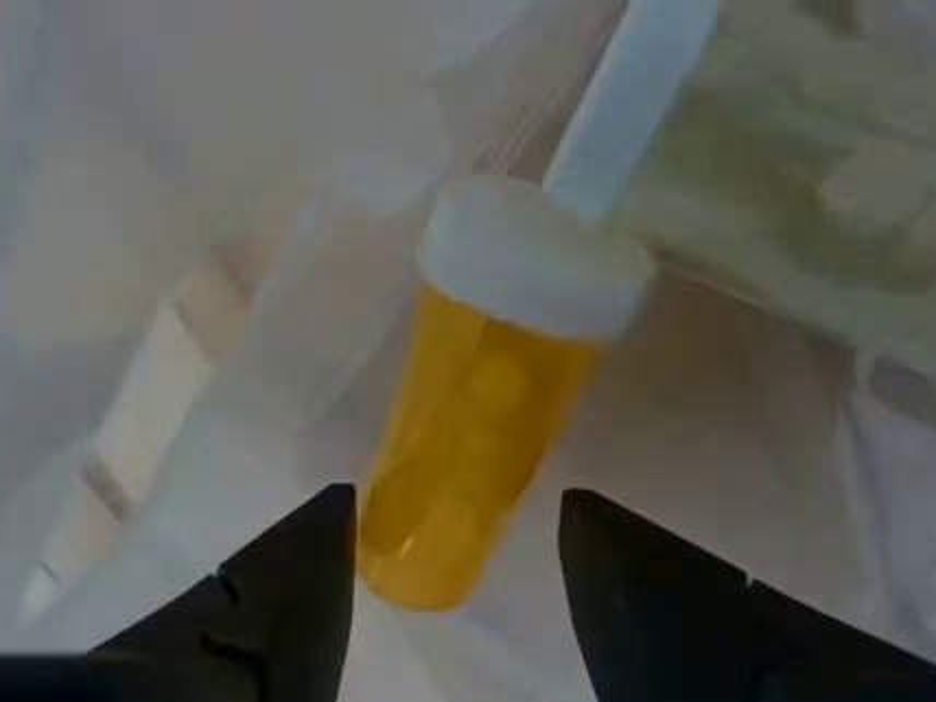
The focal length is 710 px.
Prompt: If the bin at (99,263) were pushed directly away from the centre of the photo, which way would it move in the image, left or right?
Response: Left

Prompt: Which way should I slide the crop box to centre the bin at (99,263), right or left?
Response: Left

